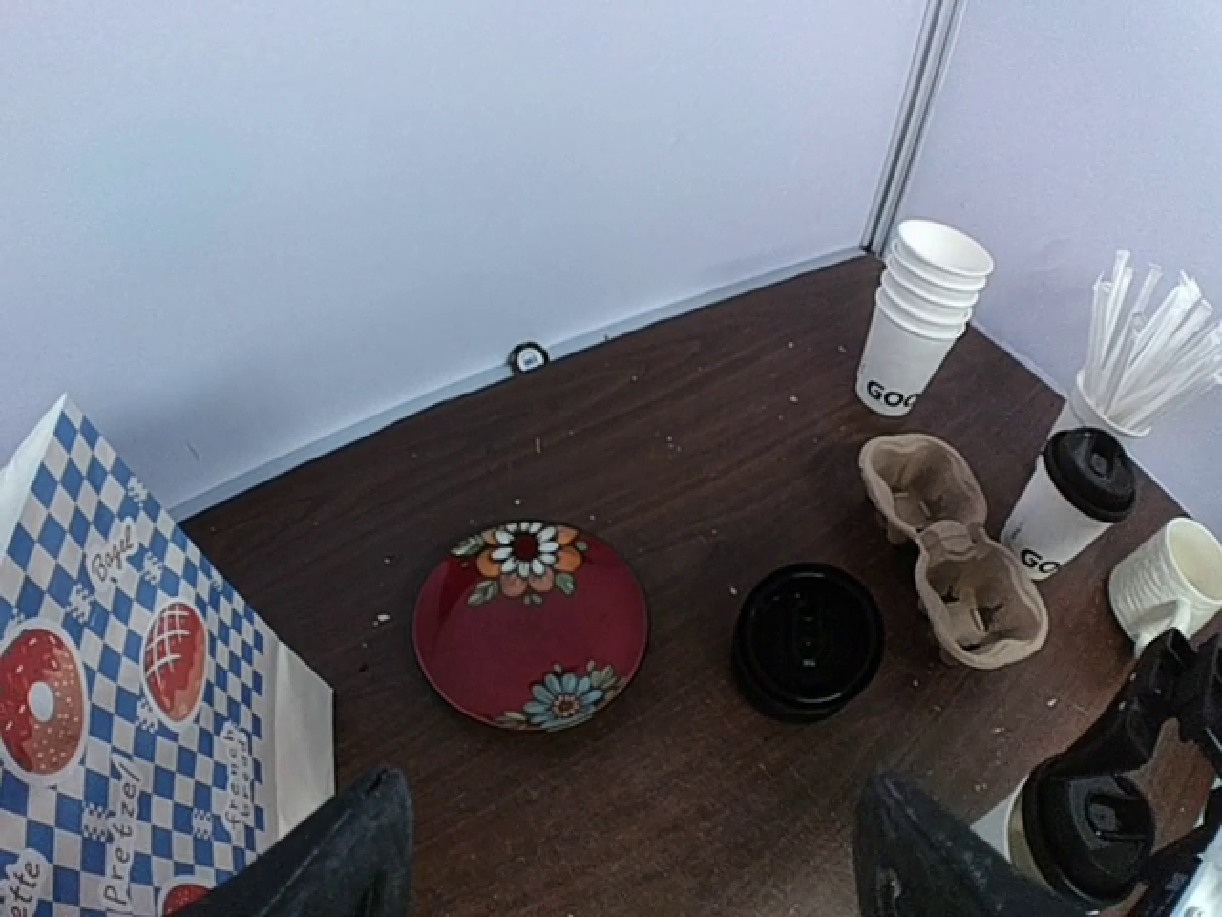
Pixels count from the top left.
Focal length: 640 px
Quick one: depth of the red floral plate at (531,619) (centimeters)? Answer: 42.5 cm.
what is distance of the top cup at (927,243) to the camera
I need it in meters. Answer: 0.489 m.
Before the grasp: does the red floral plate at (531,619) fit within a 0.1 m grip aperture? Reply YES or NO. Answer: NO.
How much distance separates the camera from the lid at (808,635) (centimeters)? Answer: 37.1 cm.
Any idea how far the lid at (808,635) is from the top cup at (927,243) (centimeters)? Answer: 35.2 cm.
